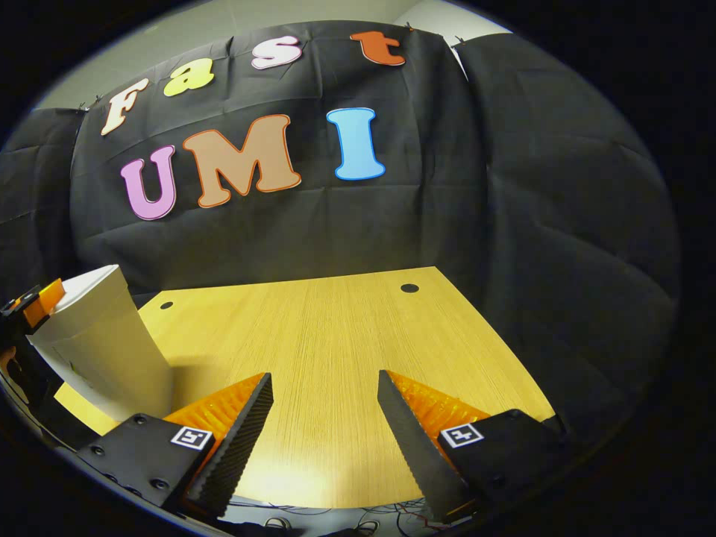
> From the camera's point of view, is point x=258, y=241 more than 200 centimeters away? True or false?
false
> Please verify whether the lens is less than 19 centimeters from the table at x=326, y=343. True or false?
false
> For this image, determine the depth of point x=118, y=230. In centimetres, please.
Close to 60.8 centimeters.
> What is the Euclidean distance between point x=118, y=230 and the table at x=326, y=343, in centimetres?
It's about 95.6 centimeters.
